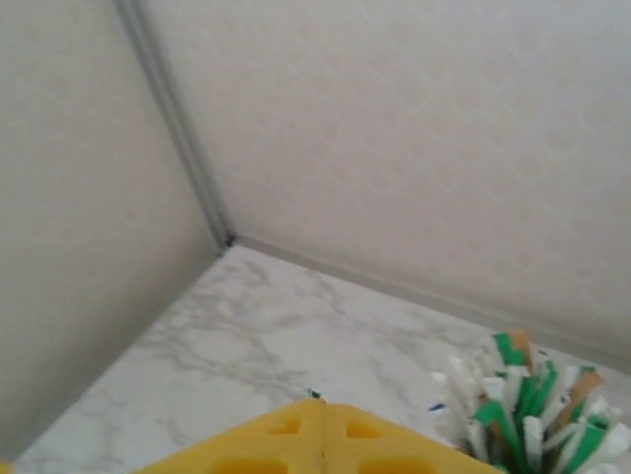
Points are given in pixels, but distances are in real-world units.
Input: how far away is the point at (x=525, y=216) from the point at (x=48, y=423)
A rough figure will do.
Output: 28 in
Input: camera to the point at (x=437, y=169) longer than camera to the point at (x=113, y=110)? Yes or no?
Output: no
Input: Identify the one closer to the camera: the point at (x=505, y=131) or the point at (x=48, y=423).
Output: the point at (x=505, y=131)
